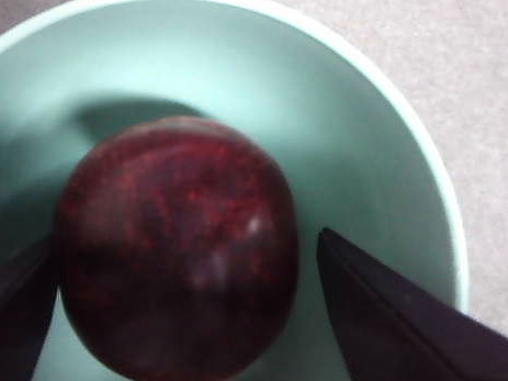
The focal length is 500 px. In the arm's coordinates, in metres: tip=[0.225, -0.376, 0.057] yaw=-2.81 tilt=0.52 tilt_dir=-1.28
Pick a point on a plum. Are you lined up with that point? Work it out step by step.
Plum: pixel (175, 248)
Going straight down, the gripper lands at: (195, 245)
Gap right in the picture ≈ -0.005 m
Gap up in the picture ≈ 0.002 m
Picture right, in the arm's axes = (cos(yaw), sin(yaw)) = (cos(-2.81), sin(-2.81)) = (-0.946, -0.326)
Picture up, in the arm's axes = (-sin(yaw), cos(yaw)) = (0.326, -0.946)
Move = gap right · picture right + gap up · picture up = -0.005 · (-0.946, -0.326) + 0.002 · (0.326, -0.946) = (0.005, 0.000) m
Goal = tip + move = (0.225, -0.376) + (0.005, 0.000) = (0.230, -0.376) m
Length of the move = √(0.005² + 0.000²) = 0.005 m
Lined up (within 0.02 m)? 0.005 < 0.02, so yes
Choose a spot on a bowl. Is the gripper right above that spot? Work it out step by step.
Bowl: pixel (160, 44)
Going straight down, the gripper lands at: (195, 245)
Gap right in the picture ≈ -0.009 m
Gap up in the picture ≈ 0.053 m
Picture right, in the arm's axes = (cos(yaw), sin(yaw)) = (cos(-2.81), sin(-2.81)) = (-0.946, -0.326)
Picture up, in the arm's axes = (-sin(yaw), cos(yaw)) = (0.326, -0.946)
Move = gap right · picture right + gap up · picture up = -0.009 · (-0.946, -0.326) + 0.053 · (0.326, -0.946) = (0.026, -0.047) m
Goal = tip + move = (0.225, -0.376) + (0.026, -0.047) = (0.251, -0.423) m
Length of the move = √(0.026² + (-0.047)²) = 0.054 m
Lined up (within 0.02 m)? 0.054 ≥ 0.02, so no
